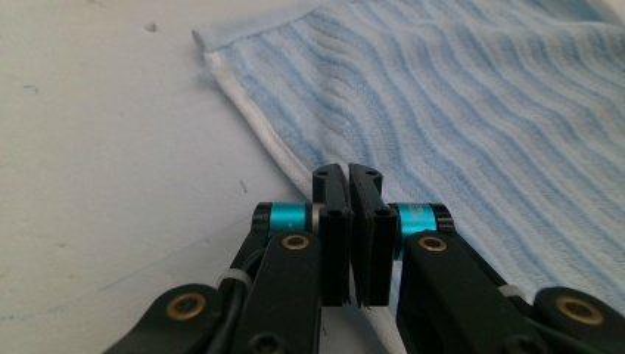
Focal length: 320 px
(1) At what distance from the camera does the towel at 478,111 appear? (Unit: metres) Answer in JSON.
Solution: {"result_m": 0.166}
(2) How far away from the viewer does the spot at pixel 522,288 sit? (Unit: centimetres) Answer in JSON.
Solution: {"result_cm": 11.0}
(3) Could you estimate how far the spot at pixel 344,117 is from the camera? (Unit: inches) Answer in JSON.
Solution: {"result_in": 5.9}
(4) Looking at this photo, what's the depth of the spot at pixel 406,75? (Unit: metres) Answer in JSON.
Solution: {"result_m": 0.172}
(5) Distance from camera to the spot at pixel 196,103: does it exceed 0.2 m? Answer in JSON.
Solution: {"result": false}
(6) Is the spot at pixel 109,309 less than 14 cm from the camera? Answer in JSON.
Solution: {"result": true}
